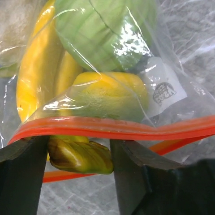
sideways offset of the yellow-green round fruit @ column 104, row 96 from fingertips (cm; positive means right): 2.1
fingertip plane to the yellow-green round fruit @ column 104, row 96 (cm): 1.6
